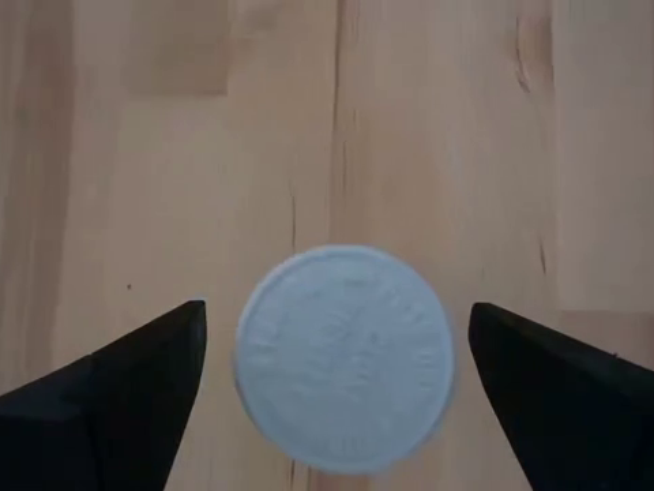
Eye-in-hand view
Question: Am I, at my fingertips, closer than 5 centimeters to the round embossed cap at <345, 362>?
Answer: yes

